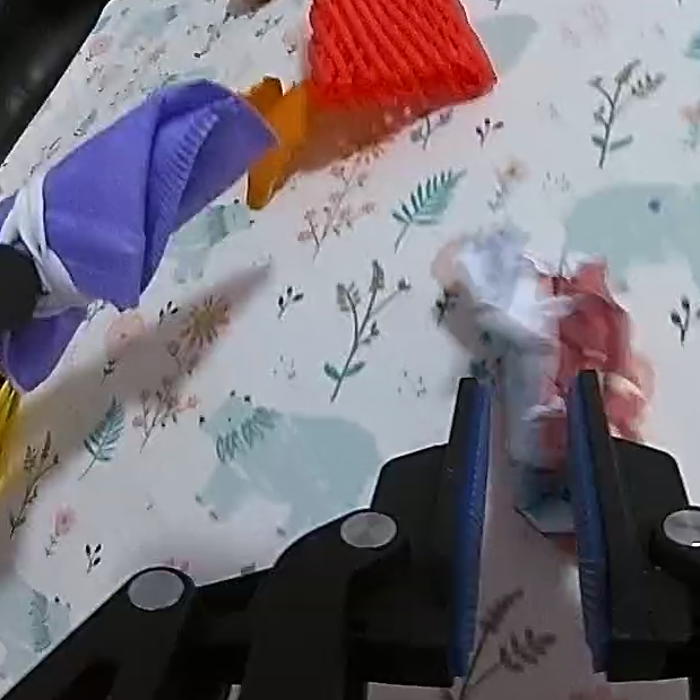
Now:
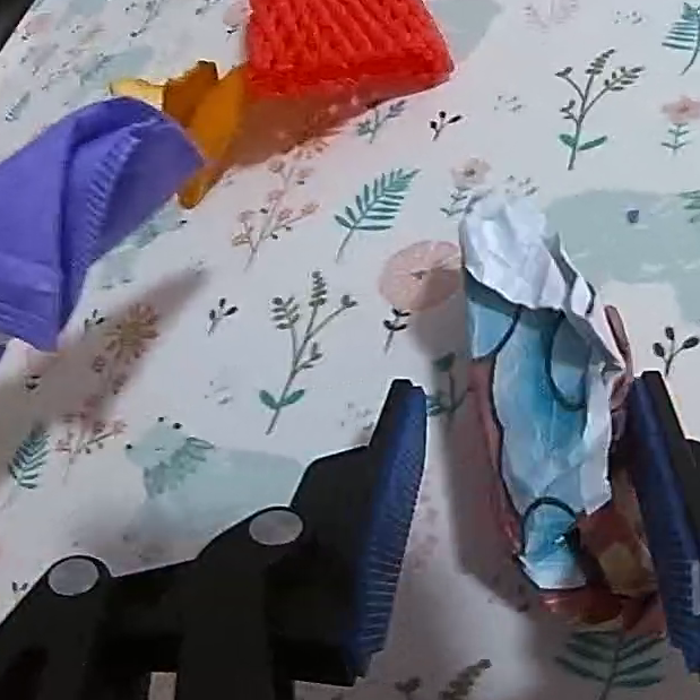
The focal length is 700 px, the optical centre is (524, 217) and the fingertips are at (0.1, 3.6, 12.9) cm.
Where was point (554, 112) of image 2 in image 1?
[586, 117]
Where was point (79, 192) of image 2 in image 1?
[163, 164]
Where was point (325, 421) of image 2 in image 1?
[383, 388]
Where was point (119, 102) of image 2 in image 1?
[199, 84]
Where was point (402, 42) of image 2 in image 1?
[449, 58]
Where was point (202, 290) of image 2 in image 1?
[271, 280]
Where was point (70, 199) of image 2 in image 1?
[155, 169]
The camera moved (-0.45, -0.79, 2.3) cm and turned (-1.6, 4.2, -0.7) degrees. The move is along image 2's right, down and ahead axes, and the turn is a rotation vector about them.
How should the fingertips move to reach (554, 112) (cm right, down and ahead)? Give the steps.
Match in image 1: (586, 117)
Lens distortion: small
With the camera's turn undone = (586, 117) rotated by (1.6, -4.2, 0.7) degrees = (536, 98)
Parallax in x = 536 - 554 = -18 px
Pixels from centre = 536 - 524 = 12 px
Depth = (focal length · move right - pixels from centre · move ahead) / parallax = (700 · (-0.45) - 12 · 2.3) / (-18) = (-315 - 27.6) / (-18) = -342.6 / (-18) = 19.0 cm
Right of the camera = (x - centre x) · depth / focal length = (554 - 524) · 19.0 / 700 = 0.8 cm
Down from the camera = (y - centre y) · depth / focal length = (112 - 217) · 19.0 / 700 = -2.9 cm
Offset = (right, down, depth) - fingertips = (0.8, -2.9, 19.0) - (0.1, 3.6, 12.9) = (0.7, -6.5, 6.1) cm
Between the fingers? no
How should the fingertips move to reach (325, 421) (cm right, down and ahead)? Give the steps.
Match in image 1: (383, 388)
Lens distortion: too large to triangulate
Depth ≈ 15.4 cm
Right of the camera ≈ -4.7 cm
Down from the camera ≈ 4.8 cm
Offset = (right, down, depth) - fingertips = (-4.7, 4.8, 15.4) - (0.1, 3.6, 12.9) = (-4.8, 1.2, 2.5) cm
Between the fingers? no
